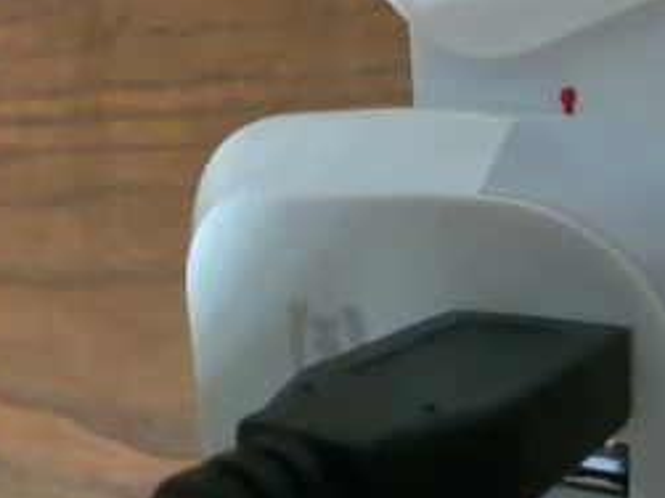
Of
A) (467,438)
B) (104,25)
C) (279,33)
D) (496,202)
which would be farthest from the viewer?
(104,25)

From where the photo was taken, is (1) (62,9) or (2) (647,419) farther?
(1) (62,9)

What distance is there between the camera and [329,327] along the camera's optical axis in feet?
0.27

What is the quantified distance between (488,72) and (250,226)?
0.116ft

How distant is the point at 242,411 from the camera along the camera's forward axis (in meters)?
0.09

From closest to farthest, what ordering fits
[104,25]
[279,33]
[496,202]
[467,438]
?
[467,438]
[496,202]
[279,33]
[104,25]

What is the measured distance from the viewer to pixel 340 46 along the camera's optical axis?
5.72 inches

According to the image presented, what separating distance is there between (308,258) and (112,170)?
0.11 meters

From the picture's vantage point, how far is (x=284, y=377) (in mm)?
88

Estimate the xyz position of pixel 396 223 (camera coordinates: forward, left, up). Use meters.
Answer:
(0.076, -0.006, 0.002)

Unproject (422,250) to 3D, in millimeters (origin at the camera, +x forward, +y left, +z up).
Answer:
(75, -8, 0)

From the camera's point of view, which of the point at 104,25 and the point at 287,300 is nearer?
the point at 287,300

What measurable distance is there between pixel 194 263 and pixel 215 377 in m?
0.01

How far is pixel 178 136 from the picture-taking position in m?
0.17

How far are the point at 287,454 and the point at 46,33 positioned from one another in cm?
15.8

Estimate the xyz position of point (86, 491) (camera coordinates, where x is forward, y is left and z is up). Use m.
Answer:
(0.207, 0.057, -0.057)

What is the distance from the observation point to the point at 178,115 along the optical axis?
0.17m

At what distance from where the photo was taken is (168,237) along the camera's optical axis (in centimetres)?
17.6

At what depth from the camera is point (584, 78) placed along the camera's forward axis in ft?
0.31

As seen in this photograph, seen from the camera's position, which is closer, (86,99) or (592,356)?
(592,356)

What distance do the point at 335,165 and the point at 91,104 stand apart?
11.4 cm

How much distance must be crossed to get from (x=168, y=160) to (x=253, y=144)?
3.38 inches

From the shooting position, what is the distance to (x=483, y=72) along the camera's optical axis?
0.334ft
